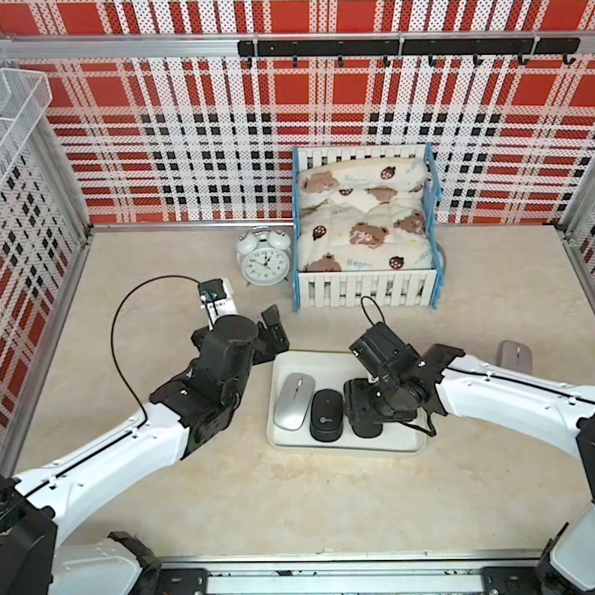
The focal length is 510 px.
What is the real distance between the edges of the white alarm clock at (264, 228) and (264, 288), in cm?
13.0
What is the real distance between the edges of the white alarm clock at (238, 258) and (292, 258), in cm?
11.0
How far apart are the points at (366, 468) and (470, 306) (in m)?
0.437
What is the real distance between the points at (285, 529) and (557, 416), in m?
0.496
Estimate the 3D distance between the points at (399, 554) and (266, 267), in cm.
57.8
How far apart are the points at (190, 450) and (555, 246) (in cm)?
97.9
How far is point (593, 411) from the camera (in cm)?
48.2
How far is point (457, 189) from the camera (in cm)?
121.4
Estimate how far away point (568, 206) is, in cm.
122.9
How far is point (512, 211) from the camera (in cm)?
124.8
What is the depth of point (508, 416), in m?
0.554
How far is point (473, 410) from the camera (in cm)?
59.5
